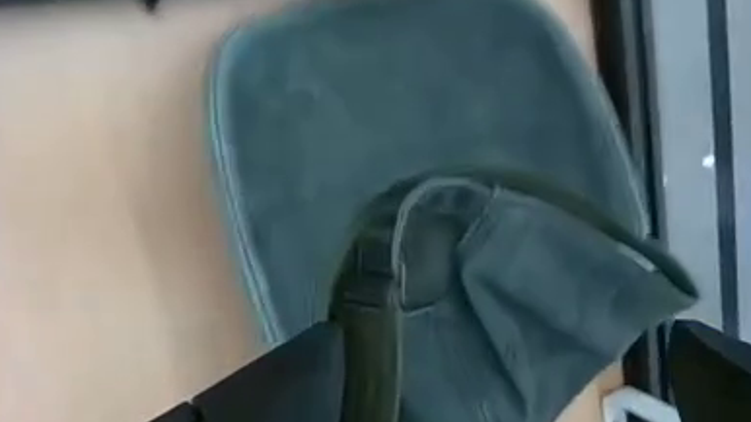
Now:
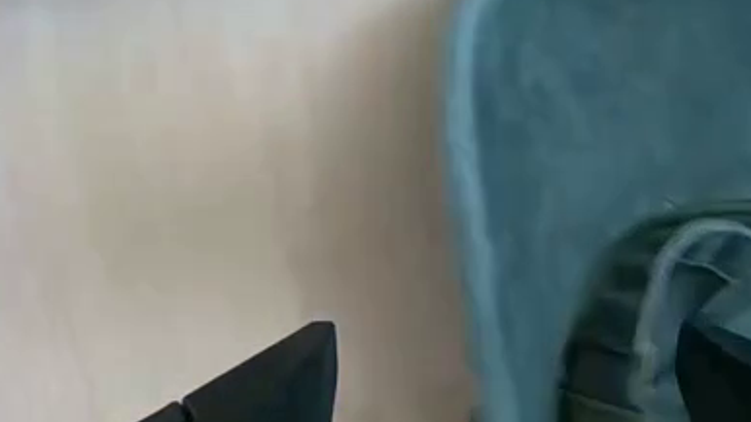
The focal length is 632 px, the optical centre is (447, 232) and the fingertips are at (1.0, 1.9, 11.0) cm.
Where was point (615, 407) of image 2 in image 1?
[374, 310]
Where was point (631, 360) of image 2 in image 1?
[391, 276]
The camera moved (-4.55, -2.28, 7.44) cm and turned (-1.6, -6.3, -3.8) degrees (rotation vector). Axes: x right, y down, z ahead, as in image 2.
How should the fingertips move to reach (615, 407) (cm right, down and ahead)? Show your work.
Same point in image 1: (374, 310)
Lens distortion: small
Corrected for the turn = (374, 310) rotated by (1.6, 6.3, 3.8) degrees = (440, 289)
Parallax in x = 440 - 615 = -175 px
Pixels from centre = 440 - 447 = -7 px
Depth = (focal length × move right - pixels from centre × move ahead) / parallax = (632 × (-4.55) - (-7) × 7.44) / (-175) = (-2875.6 - (-52.08)) / (-175) = -2823.52 / (-175) = 16.1 cm
Right of the camera = (x - centre x) × depth / focal length = (615 - 447) × 16.1 / 632 = 4.3 cm
Down from the camera = (y - centre y) × depth / focal length = (407 - 232) × 16.1 / 632 = 4.5 cm
From the fingertips = (right, down, depth) - fingertips = (4.3, 4.5, 16.1) - (1.0, 1.9, 11.0) = (3.3, 2.6, 5.1) cm
Between the fingers? no
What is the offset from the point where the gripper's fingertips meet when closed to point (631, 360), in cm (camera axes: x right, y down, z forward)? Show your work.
Same point in image 1: (391, 276)
Lens distortion: small
Corrected for the turn = (391, 276) rotated by (1.6, 6.3, 3.8) degrees = (458, 257)
Parallax in x = 458 - 631 = -173 px
Pixels from centre = 458 - 447 = 11 px
Depth = (focal length × move right - pixels from centre × move ahead) / parallax = (632 × (-4.55) - 11 × 7.44) / (-173) = (-2875.6 - 81.84) / (-173) = -2957.44 / (-173) = 17.1 cm
Right of the camera = (x - centre x) × depth / focal length = (631 - 447) × 17.1 / 632 = 5.0 cm
Down from the camera = (y - centre y) × depth / focal length = (360 - 232) × 17.1 / 632 = 3.5 cm
From the fingertips = (right, down, depth) - fingertips = (5.0, 3.5, 17.1) - (1.0, 1.9, 11.0) = (4.0, 1.6, 6.1) cm
Between the fingers? no
